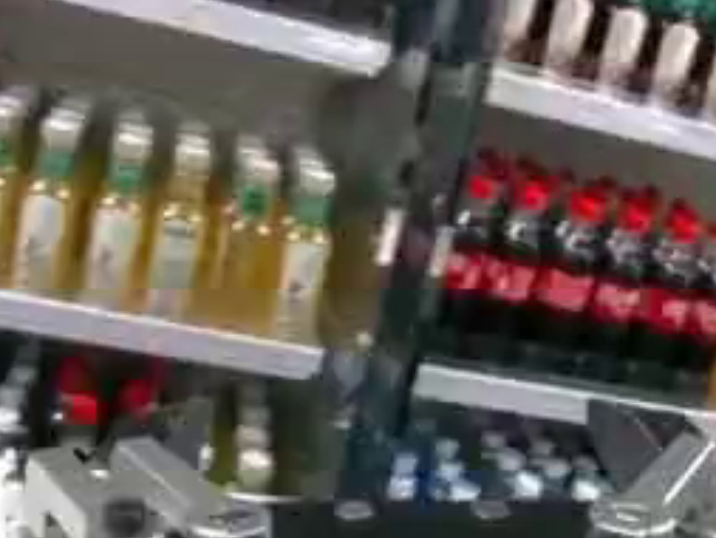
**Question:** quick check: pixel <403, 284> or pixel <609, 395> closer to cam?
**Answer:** pixel <403, 284>

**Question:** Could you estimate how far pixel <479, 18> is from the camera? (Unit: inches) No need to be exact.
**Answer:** 38

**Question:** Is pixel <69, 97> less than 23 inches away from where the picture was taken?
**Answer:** no

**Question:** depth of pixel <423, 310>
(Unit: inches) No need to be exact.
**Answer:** 40

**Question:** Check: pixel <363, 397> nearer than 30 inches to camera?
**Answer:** no

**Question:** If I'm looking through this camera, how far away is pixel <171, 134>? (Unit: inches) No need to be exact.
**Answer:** 45

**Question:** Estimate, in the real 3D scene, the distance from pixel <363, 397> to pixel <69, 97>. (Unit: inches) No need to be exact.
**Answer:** 21

